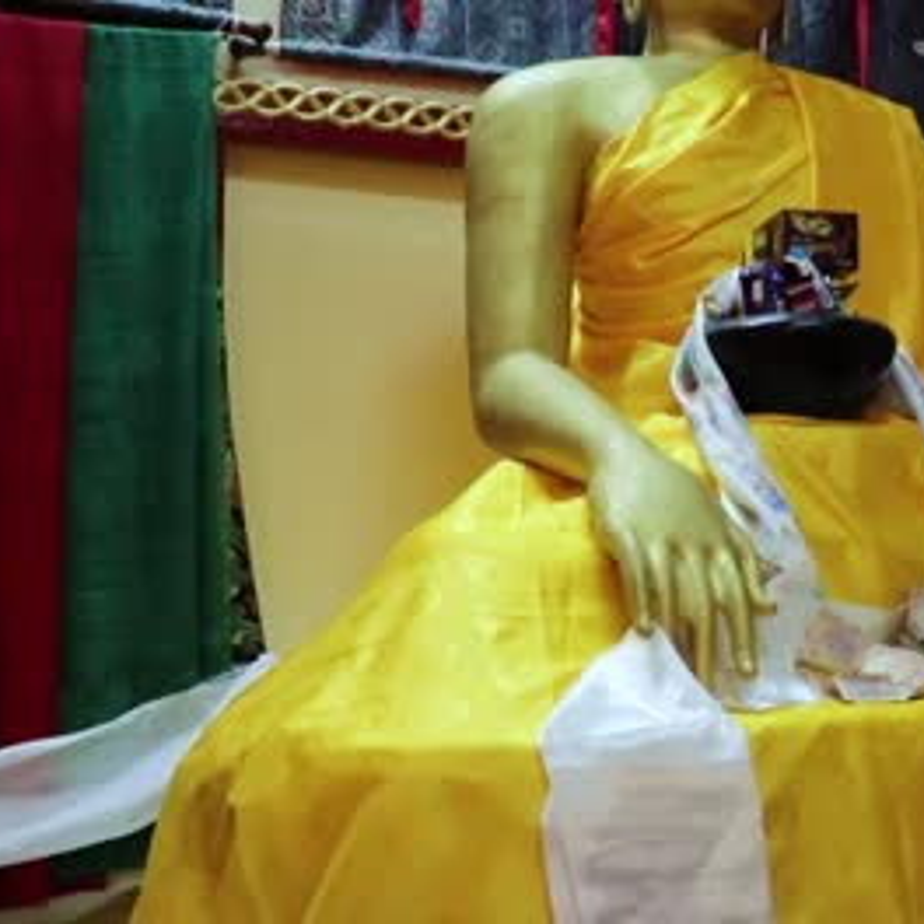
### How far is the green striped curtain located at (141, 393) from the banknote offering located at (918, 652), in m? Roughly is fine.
1.2 metres.

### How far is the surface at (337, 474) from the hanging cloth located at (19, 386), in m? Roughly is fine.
0.5 metres.

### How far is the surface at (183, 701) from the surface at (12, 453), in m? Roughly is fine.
0.4 metres.

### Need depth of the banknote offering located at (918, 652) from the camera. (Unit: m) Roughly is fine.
2.4 metres.

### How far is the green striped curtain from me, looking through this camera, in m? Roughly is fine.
3.0 metres.

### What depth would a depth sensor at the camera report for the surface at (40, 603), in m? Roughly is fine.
2.9 metres.

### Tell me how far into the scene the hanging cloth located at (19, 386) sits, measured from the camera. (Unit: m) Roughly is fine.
2.9 metres.

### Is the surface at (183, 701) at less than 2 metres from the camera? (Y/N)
N.

